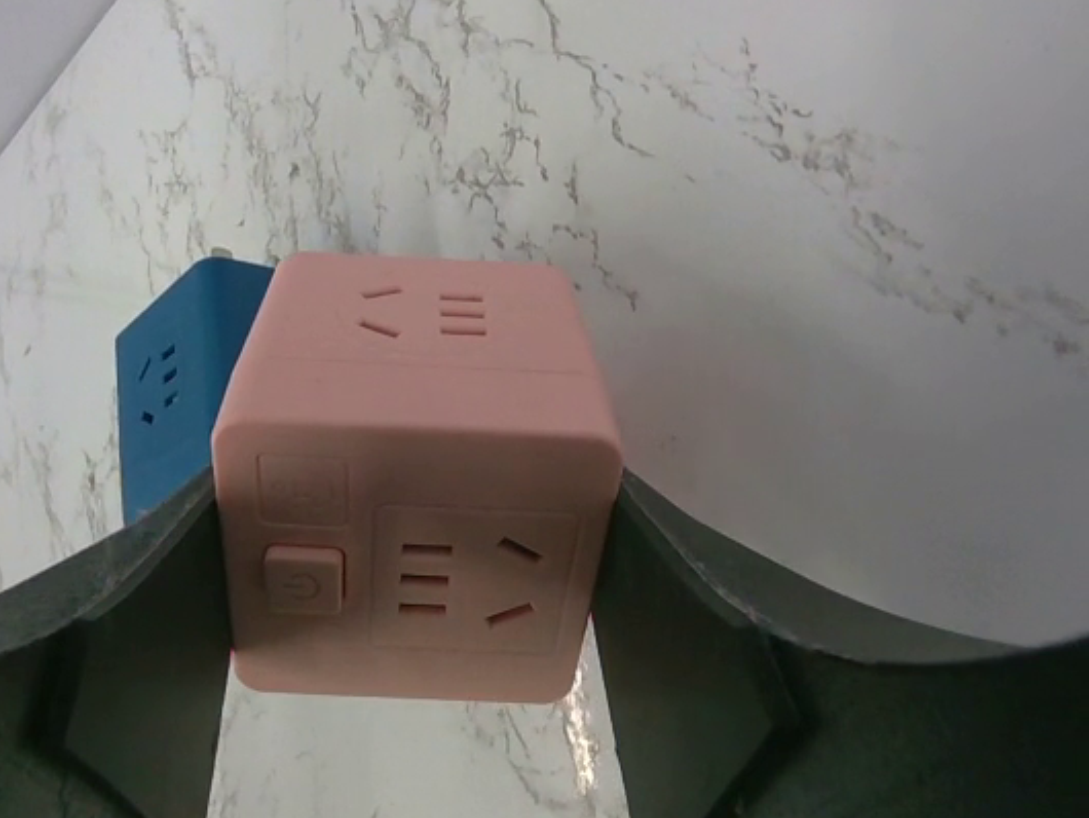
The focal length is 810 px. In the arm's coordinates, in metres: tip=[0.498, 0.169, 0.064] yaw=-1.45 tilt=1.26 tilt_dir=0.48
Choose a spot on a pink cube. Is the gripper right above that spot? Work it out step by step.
Pink cube: at (420, 461)
Going straight down, the gripper lands at: (575, 486)
Offset right in the image ≈ 0.028 m (measured in the arm's xy plane; from this camera angle, the point appears left of the landing spot)
Offset up in the image ≈ -0.002 m
Image right, in the arm's axes = (cos(yaw), sin(yaw)) = (cos(-1.45), sin(-1.45)) = (0.121, -0.993)
Image up, in the arm's axes = (-sin(yaw), cos(yaw)) = (0.993, 0.121)
Move = offset right × image right + offset up × image up = 0.028 × (0.121, -0.993) + (-0.002) × (0.993, 0.121) = (0.001, -0.028) m
Target = tip + move = (0.498, 0.169) + (0.001, -0.028) = (0.499, 0.141) m
Distance to move = √(0.001² + (-0.028)²) = 0.028 m
Lined up (within 0.02 m)? 0.028 ≥ 0.02, so no
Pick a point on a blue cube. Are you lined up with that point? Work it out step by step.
Blue cube: at (177, 350)
Going straight down, the gripper lands at: (575, 486)
Offset right in the image ≈ -0.074 m
Offset up in the image ≈ 0.035 m
Image right, in the arm's axes = (cos(yaw), sin(yaw)) = (cos(-1.45), sin(-1.45)) = (0.121, -0.993)
Image up, in the arm's axes = (-sin(yaw), cos(yaw)) = (0.993, 0.121)
Move = offset right × image right + offset up × image up = -0.074 × (0.121, -0.993) + 0.035 × (0.993, 0.121) = (0.026, 0.078) m
Target = tip + move = (0.498, 0.169) + (0.026, 0.078) = (0.524, 0.247) m
Distance to move = √(0.026² + 0.078²) = 0.082 m
Lined up (within 0.02 m)? 0.082 ≥ 0.02, so no
